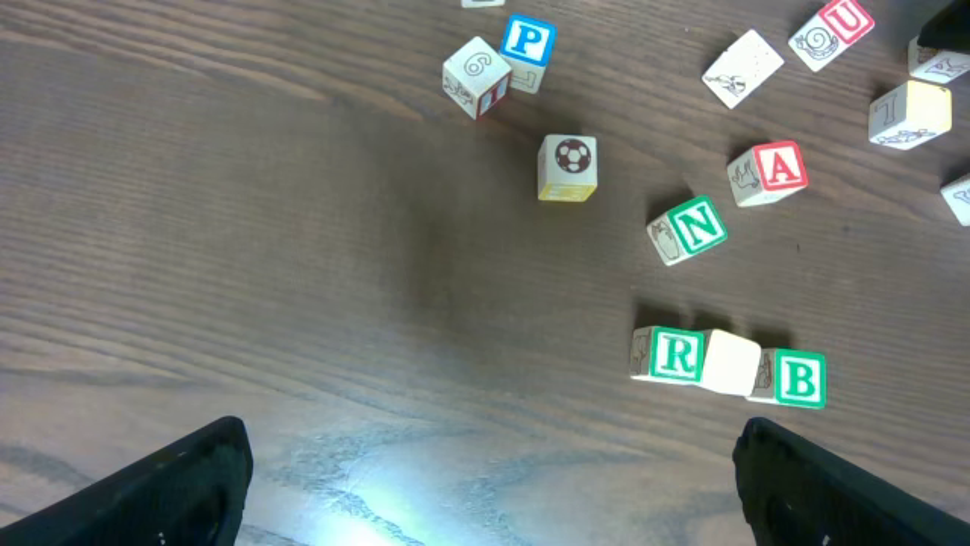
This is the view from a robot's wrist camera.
Question: If this photo were flipped left-to-right, on which side would the block at (x=746, y=65) appear, right or left?
Answer: Left.

Question: Turn this picture through a half turn: is the block at (x=746, y=65) then on the left or right of it?
Answer: Left.

